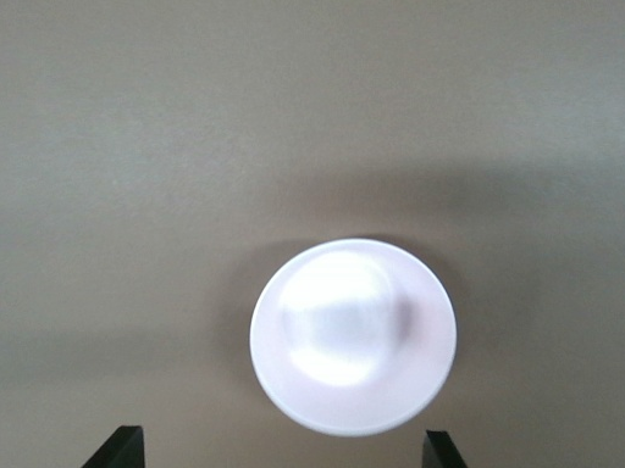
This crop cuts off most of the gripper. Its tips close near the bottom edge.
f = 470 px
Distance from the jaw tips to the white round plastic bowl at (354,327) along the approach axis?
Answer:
0.142 metres forward.
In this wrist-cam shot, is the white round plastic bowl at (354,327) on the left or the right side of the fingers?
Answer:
right
